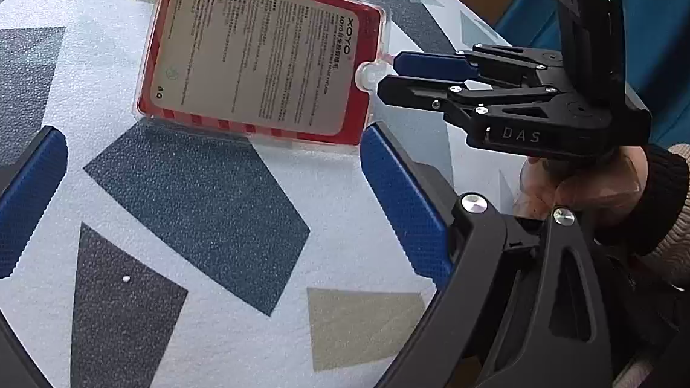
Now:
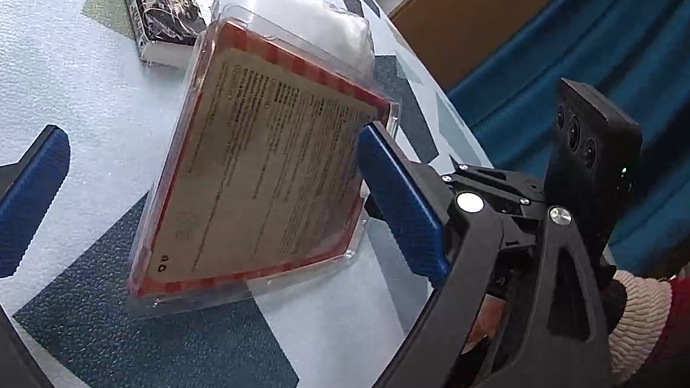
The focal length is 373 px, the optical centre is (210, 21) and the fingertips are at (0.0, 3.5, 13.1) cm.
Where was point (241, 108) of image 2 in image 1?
[199, 4]
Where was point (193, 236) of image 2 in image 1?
[178, 78]
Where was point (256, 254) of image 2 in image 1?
[236, 107]
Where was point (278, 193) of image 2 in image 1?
[245, 63]
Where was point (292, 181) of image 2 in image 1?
[257, 56]
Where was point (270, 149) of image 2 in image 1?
[230, 29]
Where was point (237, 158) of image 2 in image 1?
[202, 33]
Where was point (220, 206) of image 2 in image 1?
[194, 61]
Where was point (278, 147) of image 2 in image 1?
[236, 28]
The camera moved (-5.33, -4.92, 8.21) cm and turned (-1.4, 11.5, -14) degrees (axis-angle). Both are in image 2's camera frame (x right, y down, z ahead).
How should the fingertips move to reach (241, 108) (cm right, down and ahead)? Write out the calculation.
In image 1: (199, 4)
Lens distortion: small
Corrected for the turn = (199, 4) rotated by (1.4, -11.5, 14) degrees = (129, -17)
Parallax in y = -17 − 108 = -125 px
Pixels from centre = -17 − 21 = -38 px
Depth = (focal length × move down − pixels from centre × move ahead) / parallax = (373 × (-4.92) − (-38) × 8.21) / (-125) = (-1835.16 − (-311.98)) / (-125) = -1523.18 / (-125) = 12.2 cm
Right of the camera = (x − centre x) × depth / focal length = (241 − 210) × 12.2 / 373 = 1.0 cm
Down from the camera = (y − centre y) × depth / focal length = (108 − 21) × 12.2 / 373 = 2.8 cm
Offset = (right, down, depth) − fingertips = (1.0, 2.8, 12.2) − (0.0, 3.5, 13.1) = (1.0, -0.7, -0.9) cm
Would closing now pinch that exact spot? yes
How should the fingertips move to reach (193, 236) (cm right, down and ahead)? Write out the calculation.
In image 1: (178, 78)
Lens distortion: too large to triangulate
Depth by eye ≈ 11.4 cm
Right of the camera ≈ -0.6 cm
Down from the camera ≈ 7.4 cm
Offset = (right, down, depth) − fingertips = (-0.6, 7.4, 11.4) − (0.0, 3.5, 13.1) = (-0.6, 3.9, -1.7) cm
Would closing now pinch that exact spot? no
